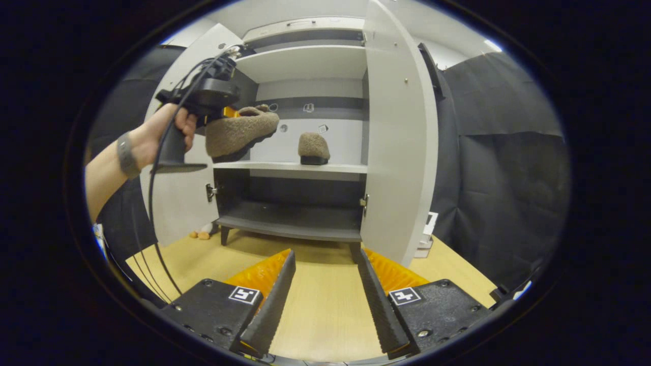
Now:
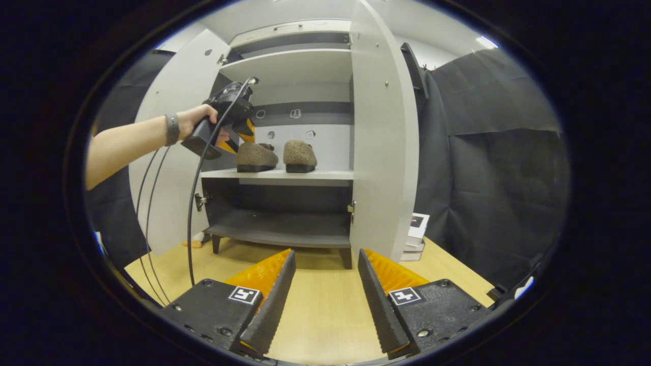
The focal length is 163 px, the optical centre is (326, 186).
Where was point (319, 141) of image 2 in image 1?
[331, 135]
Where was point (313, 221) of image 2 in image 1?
[323, 214]
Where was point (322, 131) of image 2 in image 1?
[334, 126]
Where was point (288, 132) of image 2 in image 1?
[300, 126]
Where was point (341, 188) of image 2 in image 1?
[352, 183]
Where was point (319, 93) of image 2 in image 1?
[333, 88]
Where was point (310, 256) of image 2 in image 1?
[319, 250]
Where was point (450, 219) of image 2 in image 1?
[457, 218]
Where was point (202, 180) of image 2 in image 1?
[214, 170]
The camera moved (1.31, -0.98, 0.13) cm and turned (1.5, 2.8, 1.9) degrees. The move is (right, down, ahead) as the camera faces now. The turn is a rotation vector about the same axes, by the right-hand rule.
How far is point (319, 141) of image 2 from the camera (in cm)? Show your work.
In image 1: (331, 135)
Lens distortion: too large to triangulate
Depth by eye ≈ 63.1 cm
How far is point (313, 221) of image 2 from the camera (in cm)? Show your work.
In image 1: (323, 214)
Lens distortion: small
Corrected for the turn = (323, 214) rotated by (-1.5, -2.8, -1.9) degrees = (316, 219)
Disparity in x = 316 - 313 = 3 px, too small to triangulate
Depth by eye ≈ 51.8 cm
